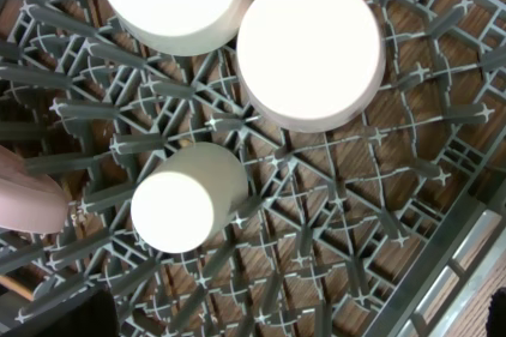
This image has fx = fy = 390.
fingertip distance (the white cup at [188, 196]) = 17.9 cm.
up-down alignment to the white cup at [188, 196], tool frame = Down: 5.4 cm.
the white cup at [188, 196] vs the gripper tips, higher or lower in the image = Higher.
